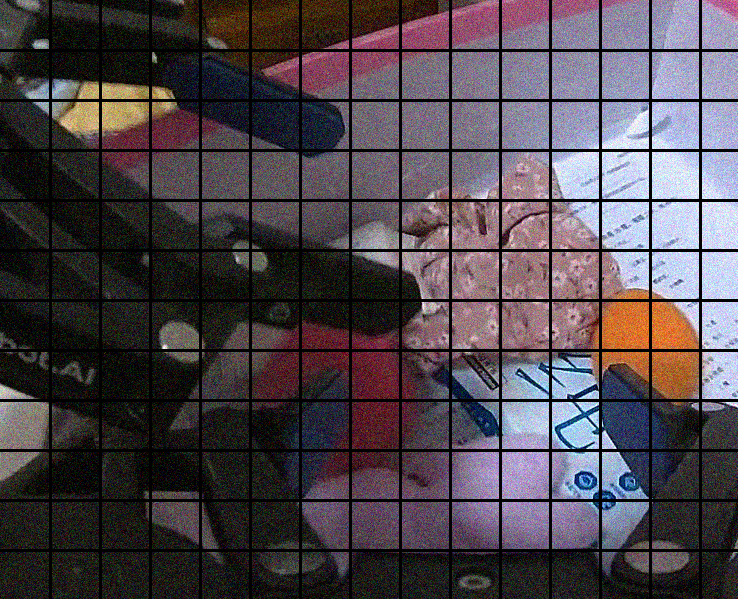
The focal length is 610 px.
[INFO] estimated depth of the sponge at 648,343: 20 centimeters
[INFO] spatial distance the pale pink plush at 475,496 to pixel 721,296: 16 centimeters
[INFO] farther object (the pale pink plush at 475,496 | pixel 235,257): the pale pink plush at 475,496
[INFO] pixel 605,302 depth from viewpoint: 23 centimeters
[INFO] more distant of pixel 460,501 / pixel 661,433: pixel 460,501
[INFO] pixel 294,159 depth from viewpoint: 23 centimeters
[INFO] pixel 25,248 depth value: 8 centimeters
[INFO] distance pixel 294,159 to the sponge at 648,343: 15 centimeters
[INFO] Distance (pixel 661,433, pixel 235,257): 8 centimeters
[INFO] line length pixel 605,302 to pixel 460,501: 10 centimeters
